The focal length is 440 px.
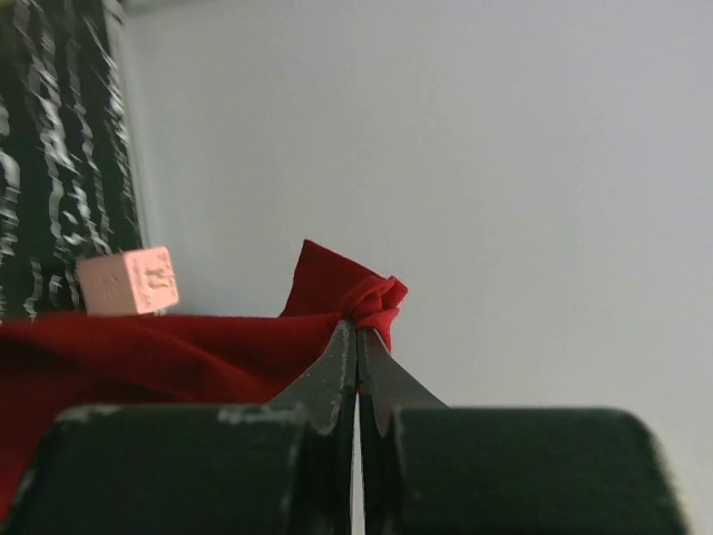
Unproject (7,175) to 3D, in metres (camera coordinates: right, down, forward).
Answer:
(-0.291, -0.080, 0.355)

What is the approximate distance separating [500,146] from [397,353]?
0.279m

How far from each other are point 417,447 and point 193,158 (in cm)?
60.6

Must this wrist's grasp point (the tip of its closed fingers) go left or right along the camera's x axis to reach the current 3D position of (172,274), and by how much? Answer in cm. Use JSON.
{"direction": "left", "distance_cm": 19.3}

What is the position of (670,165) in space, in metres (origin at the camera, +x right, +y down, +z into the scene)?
(0.348, -0.120, 0.485)

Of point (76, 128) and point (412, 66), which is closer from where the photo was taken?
point (76, 128)

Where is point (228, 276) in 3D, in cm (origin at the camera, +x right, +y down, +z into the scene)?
(-17.5, 0.6, 57.8)

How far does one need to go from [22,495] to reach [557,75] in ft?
1.906

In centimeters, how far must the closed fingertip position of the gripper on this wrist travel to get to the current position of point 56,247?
36.7

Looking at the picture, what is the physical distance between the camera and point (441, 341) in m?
0.539

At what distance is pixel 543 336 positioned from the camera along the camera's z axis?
0.520 metres

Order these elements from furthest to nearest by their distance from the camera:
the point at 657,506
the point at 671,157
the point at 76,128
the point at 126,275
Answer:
the point at 671,157
the point at 76,128
the point at 126,275
the point at 657,506

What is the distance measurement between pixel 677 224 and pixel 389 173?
0.334m

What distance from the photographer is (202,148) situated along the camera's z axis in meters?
0.570

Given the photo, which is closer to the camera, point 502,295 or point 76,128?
point 76,128

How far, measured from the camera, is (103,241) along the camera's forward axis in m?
0.446

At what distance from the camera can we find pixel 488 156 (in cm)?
51.4

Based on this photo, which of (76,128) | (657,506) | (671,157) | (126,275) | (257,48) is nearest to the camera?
(657,506)

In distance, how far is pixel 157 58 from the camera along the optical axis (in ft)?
1.872

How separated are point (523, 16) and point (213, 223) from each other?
17.81 inches

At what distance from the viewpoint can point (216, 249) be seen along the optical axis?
578 mm

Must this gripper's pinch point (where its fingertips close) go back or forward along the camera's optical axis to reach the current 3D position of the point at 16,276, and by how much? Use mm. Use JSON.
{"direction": "forward", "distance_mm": 201}

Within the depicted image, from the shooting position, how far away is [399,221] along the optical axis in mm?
536

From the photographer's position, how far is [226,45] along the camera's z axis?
0.554m

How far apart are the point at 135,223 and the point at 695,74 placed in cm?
64.9

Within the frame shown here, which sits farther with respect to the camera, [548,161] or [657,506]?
[548,161]

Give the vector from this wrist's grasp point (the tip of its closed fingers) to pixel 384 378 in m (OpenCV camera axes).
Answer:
(0.007, 0.003, -0.057)
